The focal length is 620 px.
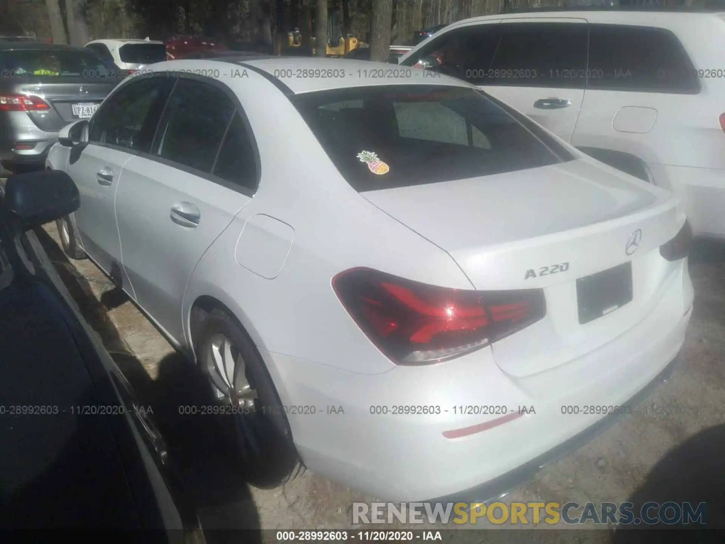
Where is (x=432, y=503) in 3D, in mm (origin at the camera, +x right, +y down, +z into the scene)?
(241, 792, 2137)

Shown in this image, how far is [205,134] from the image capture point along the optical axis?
2.92 m

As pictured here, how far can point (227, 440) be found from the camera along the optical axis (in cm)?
283

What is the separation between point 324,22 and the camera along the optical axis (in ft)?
58.5

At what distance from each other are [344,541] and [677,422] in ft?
5.78

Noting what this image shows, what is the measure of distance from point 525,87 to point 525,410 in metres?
3.96

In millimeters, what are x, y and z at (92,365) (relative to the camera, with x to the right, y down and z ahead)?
(-740, 255, 1712)

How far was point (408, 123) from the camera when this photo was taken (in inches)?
136

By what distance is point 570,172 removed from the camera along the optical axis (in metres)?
2.66

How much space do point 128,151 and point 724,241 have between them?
3866 millimetres

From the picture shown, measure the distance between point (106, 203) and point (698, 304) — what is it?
385 cm

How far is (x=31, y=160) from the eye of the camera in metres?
6.83

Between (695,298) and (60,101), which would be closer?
(695,298)

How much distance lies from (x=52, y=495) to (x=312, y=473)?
1.29m

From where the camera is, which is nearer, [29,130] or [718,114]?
[718,114]

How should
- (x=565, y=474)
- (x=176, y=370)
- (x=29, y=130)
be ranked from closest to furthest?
1. (x=565, y=474)
2. (x=176, y=370)
3. (x=29, y=130)

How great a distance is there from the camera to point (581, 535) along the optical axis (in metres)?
2.44

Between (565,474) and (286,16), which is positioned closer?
(565,474)

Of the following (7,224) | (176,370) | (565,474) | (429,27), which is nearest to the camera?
(7,224)

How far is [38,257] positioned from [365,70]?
5.61 ft

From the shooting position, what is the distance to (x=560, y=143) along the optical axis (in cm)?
305

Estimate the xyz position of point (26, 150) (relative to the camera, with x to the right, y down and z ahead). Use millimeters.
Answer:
(-3657, -1324, 6789)

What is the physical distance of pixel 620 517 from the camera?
8.25ft
